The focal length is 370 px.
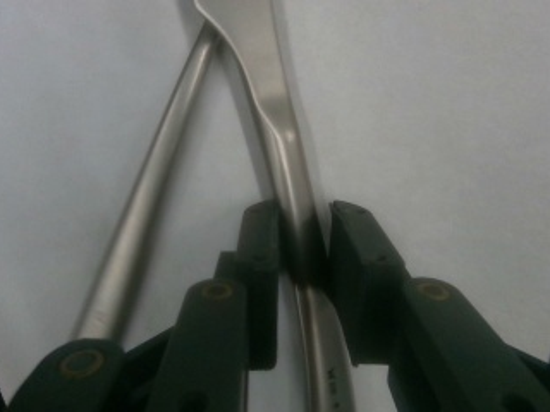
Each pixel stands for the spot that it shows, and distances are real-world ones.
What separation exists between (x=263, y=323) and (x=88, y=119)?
0.252 ft

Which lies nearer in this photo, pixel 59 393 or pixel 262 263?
pixel 59 393

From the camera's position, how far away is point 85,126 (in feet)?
0.341

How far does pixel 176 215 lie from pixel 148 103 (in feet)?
0.107

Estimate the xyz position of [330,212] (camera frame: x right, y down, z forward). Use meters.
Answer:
(0.014, 0.002, 0.096)

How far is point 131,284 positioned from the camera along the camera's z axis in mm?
106

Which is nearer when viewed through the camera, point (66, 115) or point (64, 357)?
point (64, 357)

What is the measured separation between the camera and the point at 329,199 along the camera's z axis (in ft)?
0.364

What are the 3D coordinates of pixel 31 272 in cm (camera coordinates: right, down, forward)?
(-7.1, 1.9, 10.7)

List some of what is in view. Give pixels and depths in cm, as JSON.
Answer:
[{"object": "fork", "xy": [148, 187], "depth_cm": 10.6}, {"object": "knife", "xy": [286, 136], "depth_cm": 9.0}]

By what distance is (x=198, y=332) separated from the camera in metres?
0.055

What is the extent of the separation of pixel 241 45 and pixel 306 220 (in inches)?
1.73

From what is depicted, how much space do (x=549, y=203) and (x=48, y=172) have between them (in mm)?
150

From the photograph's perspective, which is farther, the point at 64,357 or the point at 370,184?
the point at 370,184

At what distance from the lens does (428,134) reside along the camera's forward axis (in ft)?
0.366

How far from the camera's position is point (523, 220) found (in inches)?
4.59

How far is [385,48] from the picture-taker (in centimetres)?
10.8

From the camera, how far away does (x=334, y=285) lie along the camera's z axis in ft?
0.279
